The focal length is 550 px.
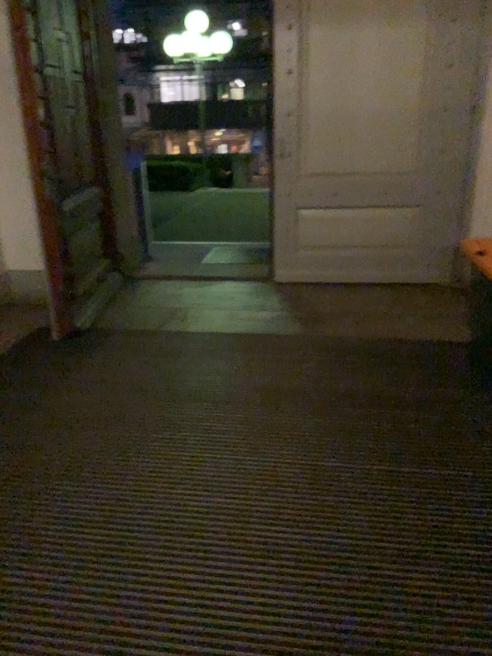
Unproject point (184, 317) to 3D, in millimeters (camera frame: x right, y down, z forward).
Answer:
(-440, -22, 4004)

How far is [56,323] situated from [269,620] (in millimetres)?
2624

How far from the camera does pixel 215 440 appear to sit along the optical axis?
2525 mm

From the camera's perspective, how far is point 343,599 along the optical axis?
169 centimetres

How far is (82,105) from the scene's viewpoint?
4.42 metres

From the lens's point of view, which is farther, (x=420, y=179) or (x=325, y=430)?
(x=420, y=179)

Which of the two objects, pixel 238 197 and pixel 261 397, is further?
pixel 238 197

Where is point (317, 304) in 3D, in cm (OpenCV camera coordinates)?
(56, -12, 423)

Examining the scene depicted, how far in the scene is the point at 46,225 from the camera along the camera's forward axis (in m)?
3.49

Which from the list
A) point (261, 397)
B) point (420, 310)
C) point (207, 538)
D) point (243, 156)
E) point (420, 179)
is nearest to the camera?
point (207, 538)

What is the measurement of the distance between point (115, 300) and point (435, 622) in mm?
3342

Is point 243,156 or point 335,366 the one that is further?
point 243,156

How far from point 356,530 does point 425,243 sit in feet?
10.2

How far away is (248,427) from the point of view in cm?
263

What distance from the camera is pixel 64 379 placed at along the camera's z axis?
3119mm

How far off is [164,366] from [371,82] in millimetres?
2726

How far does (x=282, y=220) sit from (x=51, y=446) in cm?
284

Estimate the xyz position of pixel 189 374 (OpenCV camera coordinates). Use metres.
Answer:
(-0.32, 0.31, 3.16)

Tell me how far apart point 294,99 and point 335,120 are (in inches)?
14.2

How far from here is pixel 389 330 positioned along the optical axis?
3.70 metres

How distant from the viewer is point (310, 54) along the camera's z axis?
13.8ft

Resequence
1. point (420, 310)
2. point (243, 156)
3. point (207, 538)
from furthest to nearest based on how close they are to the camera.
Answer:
point (243, 156)
point (420, 310)
point (207, 538)

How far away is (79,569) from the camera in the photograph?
1.82m
